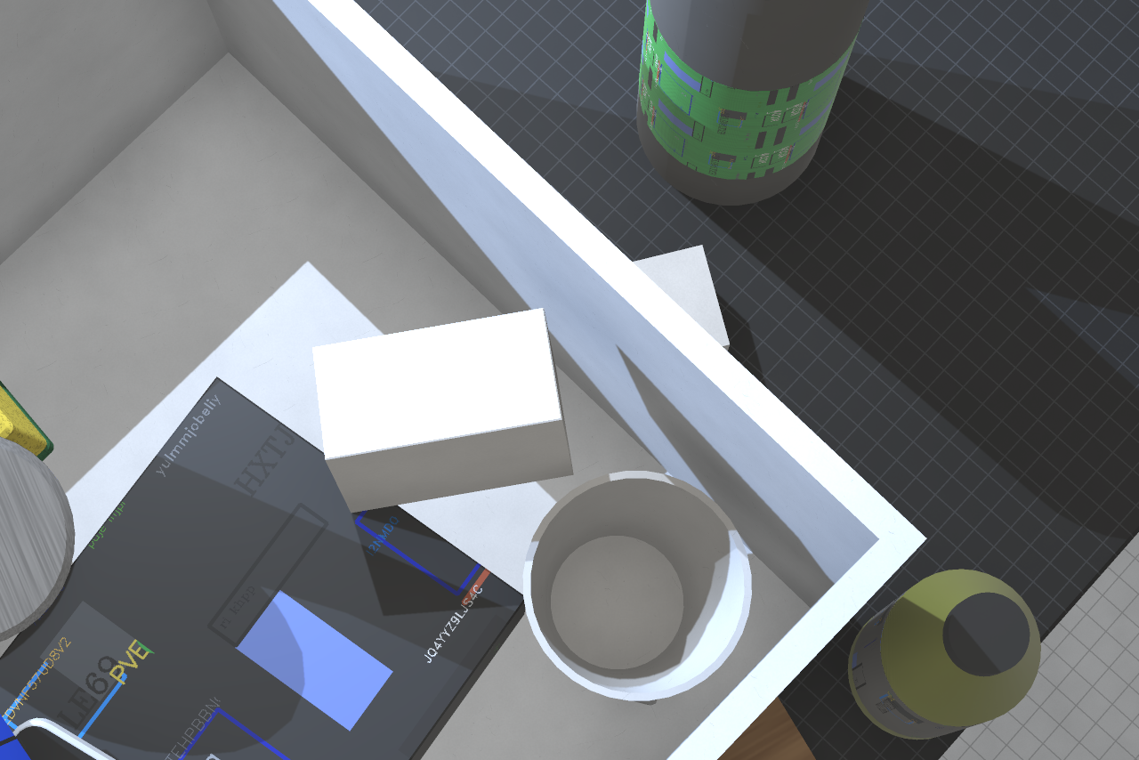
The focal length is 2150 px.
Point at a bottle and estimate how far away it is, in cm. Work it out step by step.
Location: (945, 656)
Opposite edges: (919, 582), (967, 727)
Size in pixels = √((967 − 919)² + (727 − 582)²) = 153 px
True size ≈ 5.8 cm
Depth = focal length × true size ÷ size in pixels = 2150 × 5.8 ÷ 153 = 81.5 cm
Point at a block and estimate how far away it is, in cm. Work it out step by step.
Location: (442, 410)
Opposite edges: (322, 431), (559, 391)
Size in pixels = √((559 − 322)² + (431 − 391)²) = 240 px
True size ≈ 9.1 cm
Depth = focal length × true size ÷ size in pixels = 2150 × 9.1 ÷ 240 = 81.5 cm
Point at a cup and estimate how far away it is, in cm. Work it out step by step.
Location: (637, 586)
Opposite edges: (523, 585), (751, 585)
Size in pixels = 751 − 523 = 228 px
True size ≈ 9.0 cm
Depth = focal length × true size ÷ size in pixels = 2150 × 9.0 ÷ 228 = 84.9 cm
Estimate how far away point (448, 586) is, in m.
0.86
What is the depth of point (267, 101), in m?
1.01
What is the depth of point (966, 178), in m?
1.01
